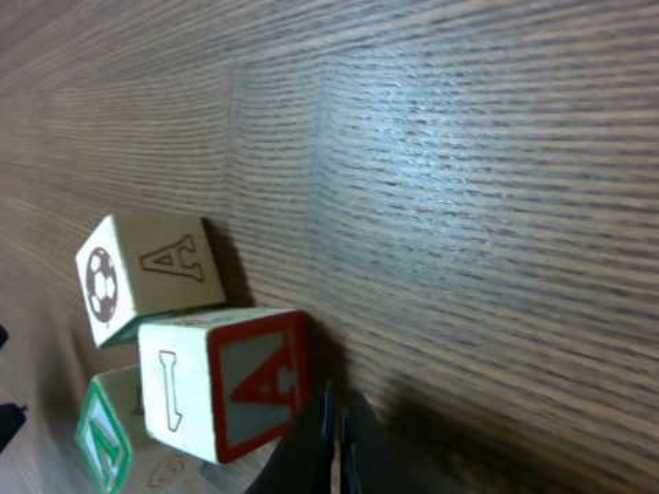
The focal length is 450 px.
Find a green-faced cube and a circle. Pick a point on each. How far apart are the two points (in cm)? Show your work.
Green-faced cube: at (135, 465), depth ≈ 11.9 cm
Circle: at (100, 280), depth ≈ 12.3 cm
Difference in the image plane ≈ 5.1 cm
Depth difference = 12.3 - 11.9 = 0.4 cm
Straight-line distance = √(difference in the image plane² + depth difference²) = √(5.1² + 0.4²) = 5.1 cm
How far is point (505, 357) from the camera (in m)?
0.08
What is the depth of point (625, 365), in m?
0.07
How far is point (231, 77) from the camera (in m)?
0.13
